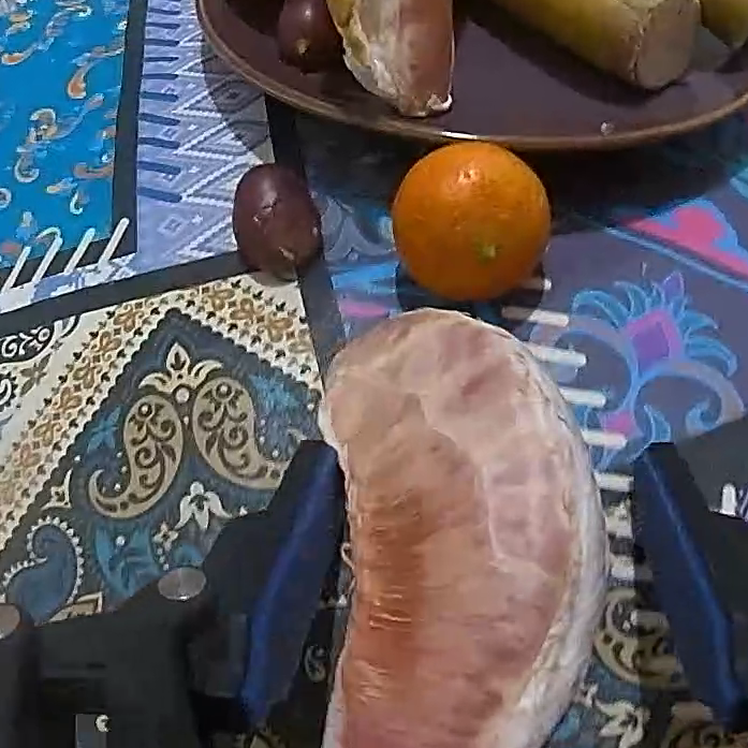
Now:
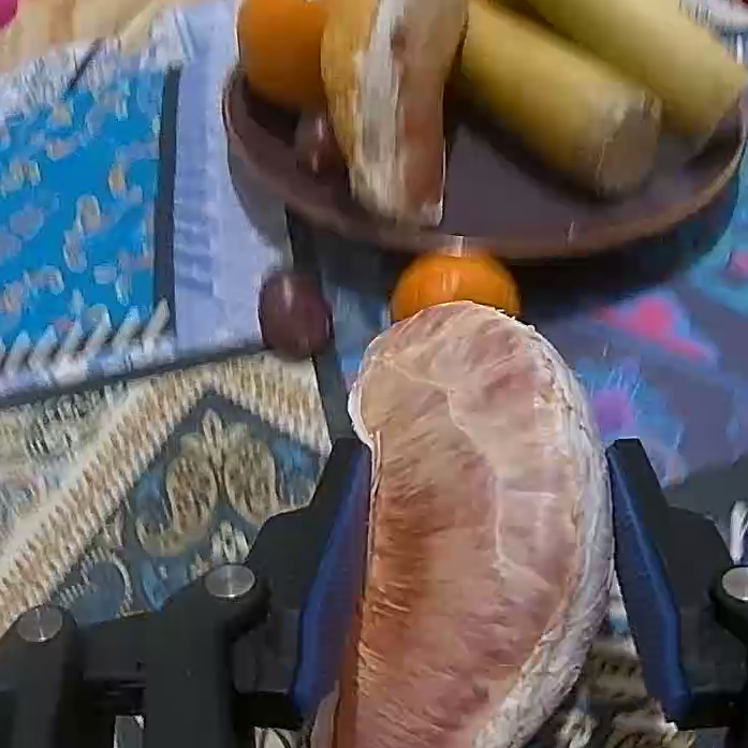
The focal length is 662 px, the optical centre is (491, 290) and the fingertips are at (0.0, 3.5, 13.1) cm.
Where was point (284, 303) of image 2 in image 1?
[264, 210]
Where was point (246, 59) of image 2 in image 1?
out of view
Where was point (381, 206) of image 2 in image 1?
[382, 87]
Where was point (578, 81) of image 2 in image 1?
out of view
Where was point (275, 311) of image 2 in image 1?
[253, 220]
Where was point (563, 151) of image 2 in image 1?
[593, 35]
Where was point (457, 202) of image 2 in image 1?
[467, 97]
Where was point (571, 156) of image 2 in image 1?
[601, 40]
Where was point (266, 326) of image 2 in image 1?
[243, 238]
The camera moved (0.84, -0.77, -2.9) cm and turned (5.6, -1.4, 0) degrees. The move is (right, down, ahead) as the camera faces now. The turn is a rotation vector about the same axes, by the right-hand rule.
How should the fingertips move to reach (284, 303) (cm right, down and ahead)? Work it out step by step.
Match in image 1: (264, 210)
Lens distortion: too large to triangulate
Estimated depth ≈ 17.2 cm
Right of the camera ≈ -5.6 cm
Down from the camera ≈ 0.4 cm
From the fingertips = (right, down, depth) - fingertips = (-5.6, 0.4, 17.2) - (0.0, 3.5, 13.1) = (-5.6, -3.1, 4.1) cm
If I closed now, would that point be between the fingertips? no
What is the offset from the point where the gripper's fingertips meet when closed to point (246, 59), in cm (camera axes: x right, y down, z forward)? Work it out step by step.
Match in image 1: out of view, so can't triangulate
Estimated depth ≈ 20.5 cm
Right of the camera ≈ -8.4 cm
Down from the camera ≈ -7.9 cm
From the fingertips = (right, down, depth) - fingertips = (-8.4, -7.9, 20.5) - (0.0, 3.5, 13.1) = (-8.4, -11.4, 7.4) cm
If I closed now, would that point be between the fingertips? no
